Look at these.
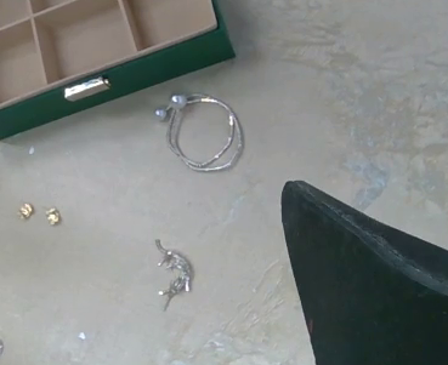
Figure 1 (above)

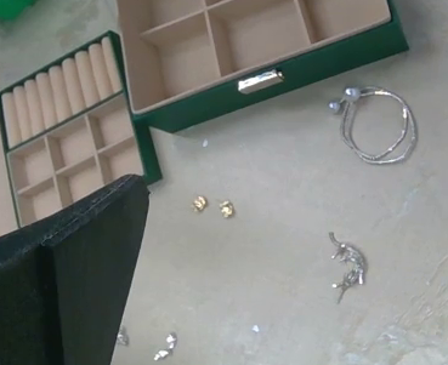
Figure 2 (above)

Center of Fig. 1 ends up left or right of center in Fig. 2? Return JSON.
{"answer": "right"}
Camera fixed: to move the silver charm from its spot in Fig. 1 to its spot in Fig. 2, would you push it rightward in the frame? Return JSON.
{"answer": "yes"}
